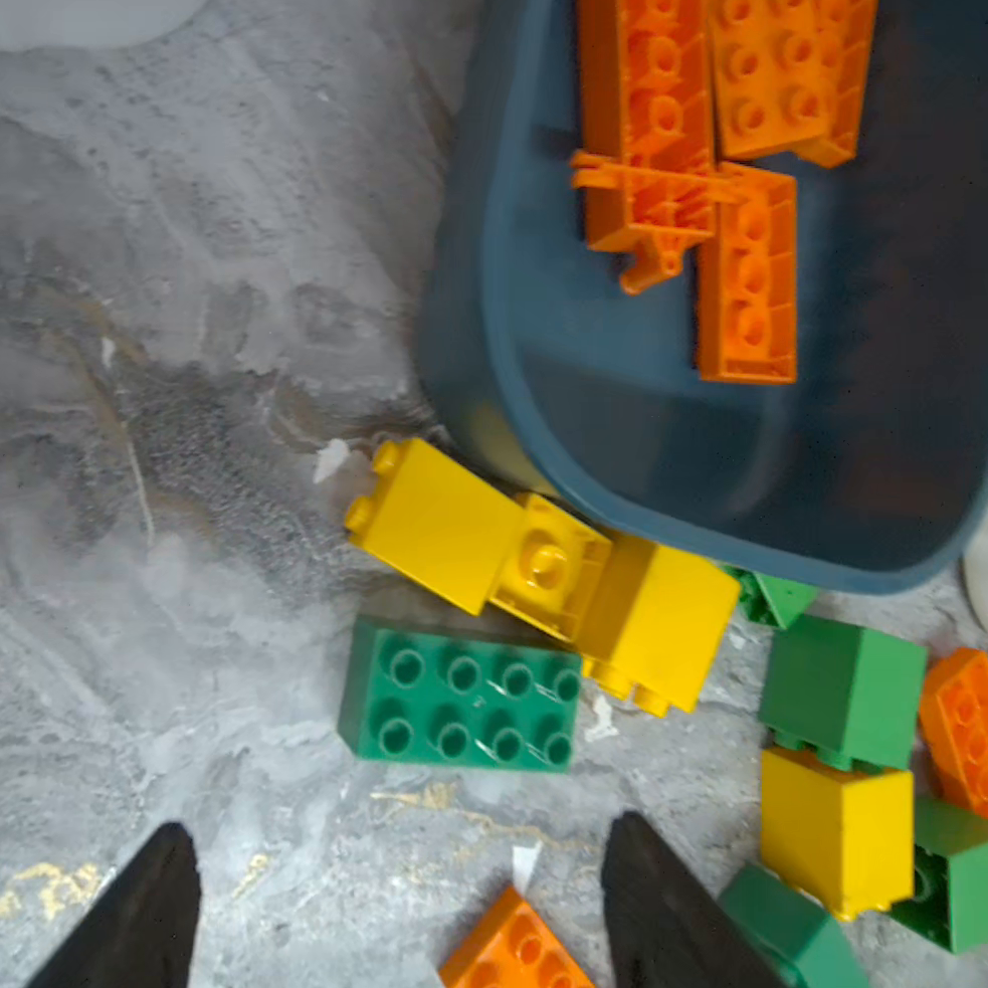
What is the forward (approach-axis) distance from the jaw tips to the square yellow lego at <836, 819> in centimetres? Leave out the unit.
8.3
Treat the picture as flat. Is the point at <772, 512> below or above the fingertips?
above
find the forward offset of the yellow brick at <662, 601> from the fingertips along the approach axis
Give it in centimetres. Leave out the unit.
9.2
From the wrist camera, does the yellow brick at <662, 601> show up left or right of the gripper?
right
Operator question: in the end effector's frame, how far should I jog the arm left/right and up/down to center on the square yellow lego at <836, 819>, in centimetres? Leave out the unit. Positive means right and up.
14.2, -10.0
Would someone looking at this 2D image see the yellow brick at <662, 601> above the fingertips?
yes
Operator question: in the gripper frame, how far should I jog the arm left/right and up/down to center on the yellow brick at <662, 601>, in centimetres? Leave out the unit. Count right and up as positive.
7.6, -2.8
